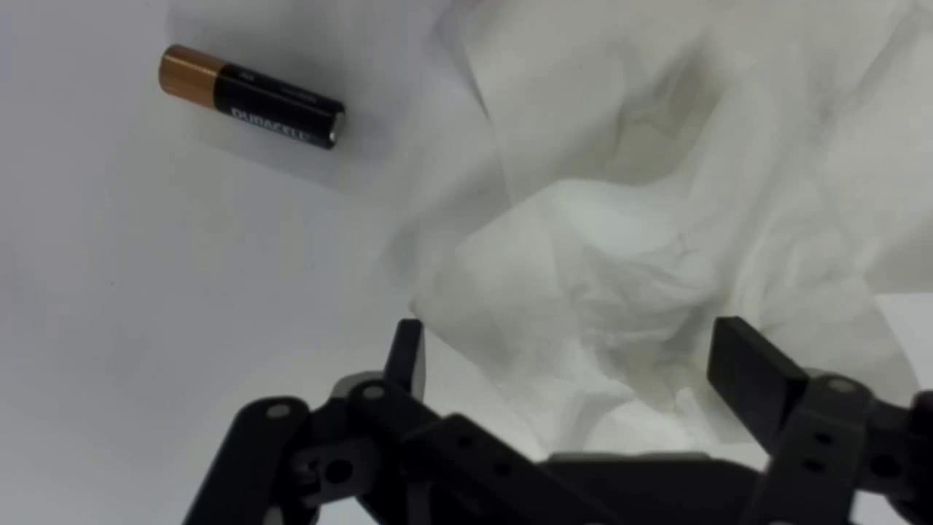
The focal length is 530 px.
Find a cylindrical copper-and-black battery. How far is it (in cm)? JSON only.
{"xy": [202, 79], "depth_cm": 13.7}
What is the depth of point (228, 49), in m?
0.148
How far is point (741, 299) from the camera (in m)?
0.161
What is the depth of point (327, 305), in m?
0.174
